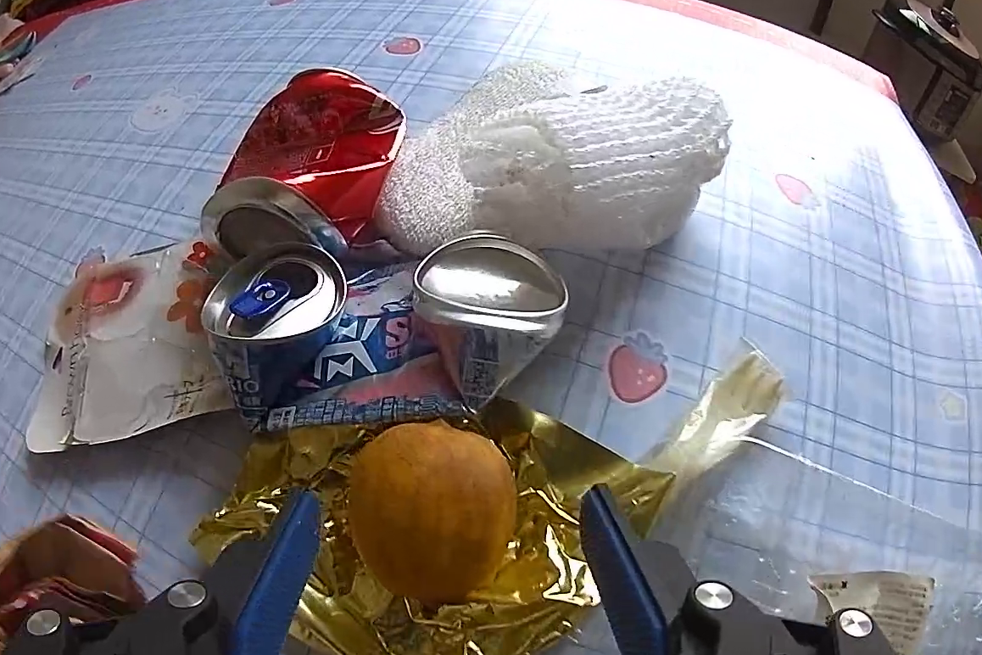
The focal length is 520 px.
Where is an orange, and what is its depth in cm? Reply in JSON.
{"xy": [432, 514], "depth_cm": 13.1}
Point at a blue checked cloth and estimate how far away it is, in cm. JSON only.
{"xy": [787, 269], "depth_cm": 21.2}
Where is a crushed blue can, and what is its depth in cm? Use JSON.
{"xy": [278, 319], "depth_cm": 17.2}
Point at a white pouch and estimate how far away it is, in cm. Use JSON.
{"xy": [118, 354], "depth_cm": 21.2}
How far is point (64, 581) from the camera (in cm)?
10.5
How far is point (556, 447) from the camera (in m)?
0.163
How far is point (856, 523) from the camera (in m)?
0.156
